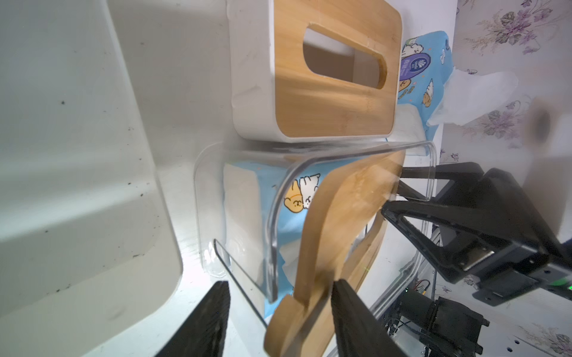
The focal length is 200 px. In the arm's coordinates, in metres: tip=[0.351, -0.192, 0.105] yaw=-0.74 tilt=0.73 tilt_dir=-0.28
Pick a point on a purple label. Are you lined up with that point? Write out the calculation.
Purple label: at (416, 62)
Going straight down, the gripper lands at: (282, 289)
Error right in the picture: about 0.291 m
Error up in the picture: about 0.165 m
Picture right, in the arm's axes = (cos(yaw), sin(yaw)) = (cos(-0.74), sin(-0.74)) = (0.738, -0.674)
Picture up, in the arm's axes = (-sin(yaw), cos(yaw)) = (0.674, 0.738)
Move = error right * picture right + error up * picture up = 0.291 * (0.738, -0.674) + 0.165 * (0.674, 0.738) = (0.326, -0.074) m
Target = tip + move = (0.351, -0.192) + (0.326, -0.074) = (0.677, -0.266) m
Length of the move = sqrt(0.326^2 + (-0.074)^2) = 0.334 m
Lined up (within 0.02 m)? 0.334 >= 0.02, so no
